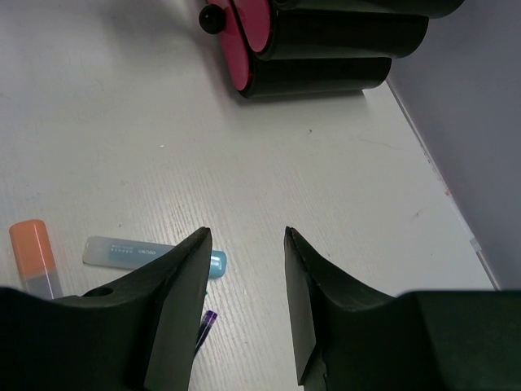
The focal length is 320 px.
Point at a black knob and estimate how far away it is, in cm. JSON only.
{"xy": [212, 16], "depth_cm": 34.8}
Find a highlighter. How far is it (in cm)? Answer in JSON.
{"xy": [29, 238], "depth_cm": 24.2}
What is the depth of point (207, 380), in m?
0.265
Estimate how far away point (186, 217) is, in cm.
30.7
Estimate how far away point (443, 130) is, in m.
0.457
